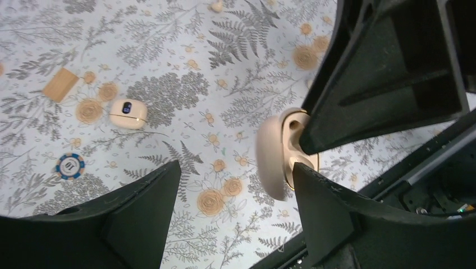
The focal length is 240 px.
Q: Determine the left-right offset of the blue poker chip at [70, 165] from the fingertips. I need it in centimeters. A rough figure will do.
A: 25 cm left.
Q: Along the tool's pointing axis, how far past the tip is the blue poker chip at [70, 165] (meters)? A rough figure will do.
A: 0.12 m.
